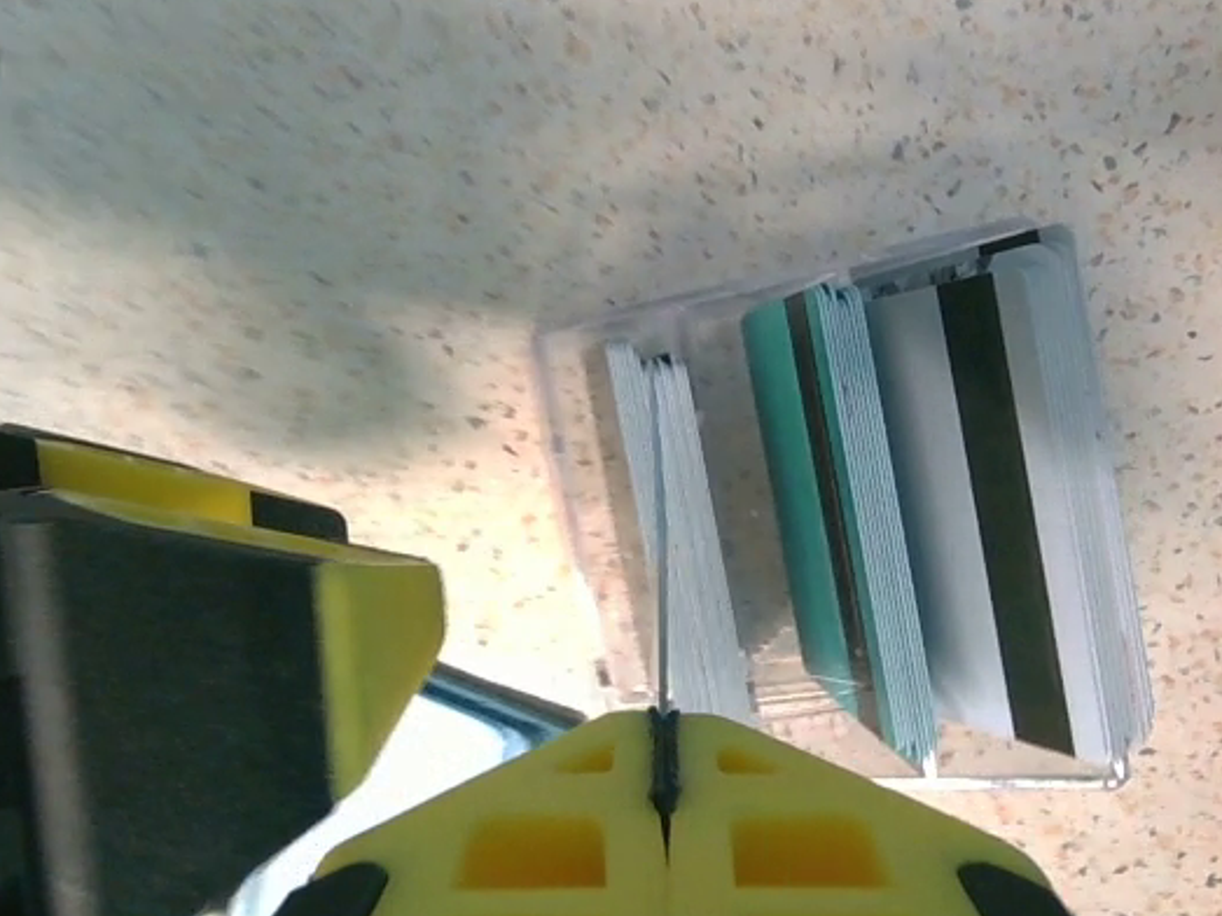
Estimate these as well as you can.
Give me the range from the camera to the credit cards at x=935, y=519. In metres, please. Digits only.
0.168
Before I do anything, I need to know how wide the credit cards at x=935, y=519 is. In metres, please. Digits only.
0.036
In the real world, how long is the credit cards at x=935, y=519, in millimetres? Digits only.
87
